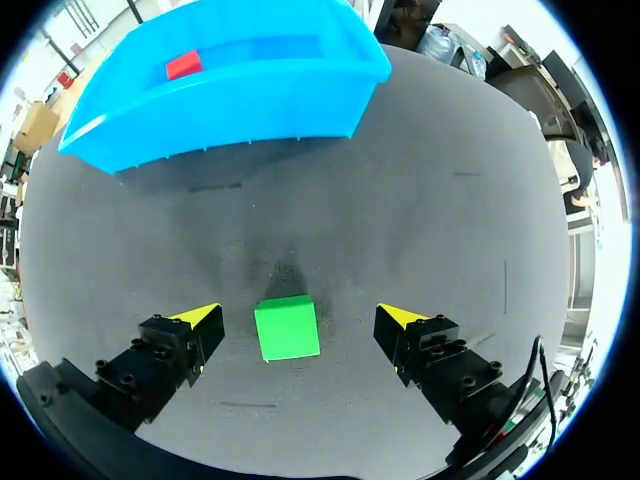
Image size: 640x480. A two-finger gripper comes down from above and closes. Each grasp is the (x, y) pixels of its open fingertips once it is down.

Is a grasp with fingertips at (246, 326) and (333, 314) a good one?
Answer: Yes

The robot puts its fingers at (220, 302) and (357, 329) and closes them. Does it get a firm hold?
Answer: Yes

